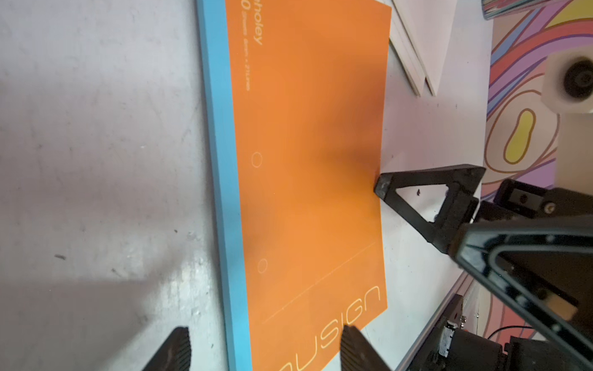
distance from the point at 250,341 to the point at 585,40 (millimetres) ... 679
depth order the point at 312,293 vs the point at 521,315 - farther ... point at 312,293
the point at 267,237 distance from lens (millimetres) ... 140
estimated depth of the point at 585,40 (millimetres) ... 514
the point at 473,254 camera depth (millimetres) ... 129
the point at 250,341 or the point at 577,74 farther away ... point at 577,74
